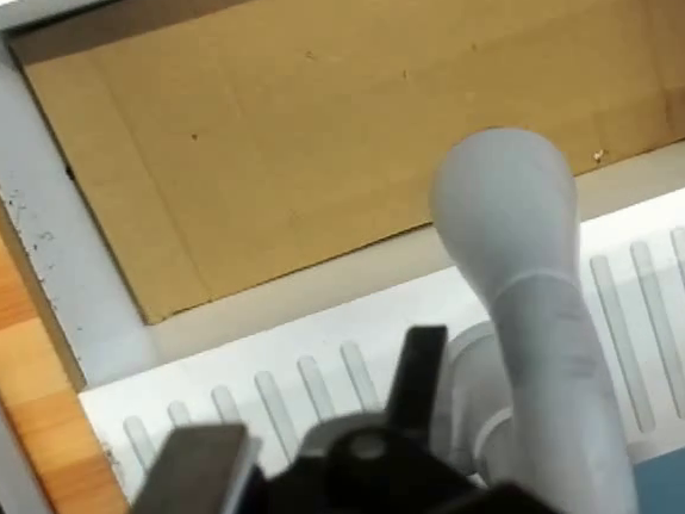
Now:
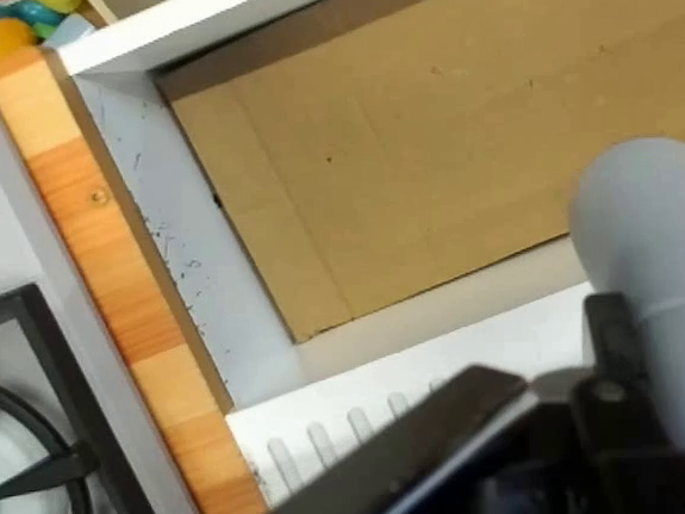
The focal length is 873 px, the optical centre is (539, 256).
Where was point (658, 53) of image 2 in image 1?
[526, 55]
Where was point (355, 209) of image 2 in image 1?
[218, 189]
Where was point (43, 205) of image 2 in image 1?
out of view
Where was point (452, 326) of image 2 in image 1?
[321, 305]
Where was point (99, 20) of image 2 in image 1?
out of view
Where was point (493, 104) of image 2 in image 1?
[365, 92]
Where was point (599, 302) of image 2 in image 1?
moved
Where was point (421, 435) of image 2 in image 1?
on the gripper
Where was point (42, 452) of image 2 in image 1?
out of view
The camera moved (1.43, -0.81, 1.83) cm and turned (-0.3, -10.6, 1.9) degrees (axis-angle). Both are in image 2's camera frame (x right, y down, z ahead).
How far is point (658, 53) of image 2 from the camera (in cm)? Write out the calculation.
Same point in image 1: (526, 55)
Lens distortion: small
Corrected for the turn = (526, 55) rotated by (0.3, 10.6, -1.9) degrees = (682, 45)
Disparity in x = 682 - 658 = 24 px
Pixels from centre = 682 - 539 = 143 px
Depth = (focal length · move right - pixels from centre · move ahead) / disparity = (873 · 1.43 - 143 · 1.83) / 24 = (1248.39 - 261.69) / 24 = 986.7 / 24 = 41.1 cm
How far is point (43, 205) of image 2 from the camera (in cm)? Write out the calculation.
Same point in image 1: out of view, so can't triangulate
Estimated depth ≈ 34.0 cm
